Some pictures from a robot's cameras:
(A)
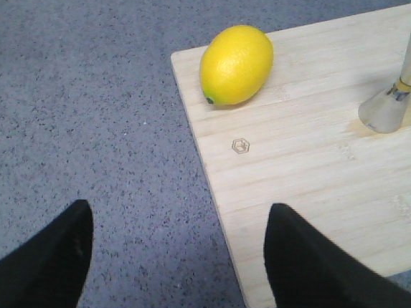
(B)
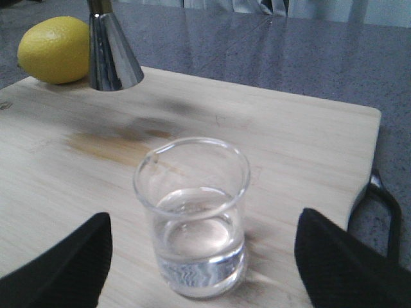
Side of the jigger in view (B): left.
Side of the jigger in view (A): right.
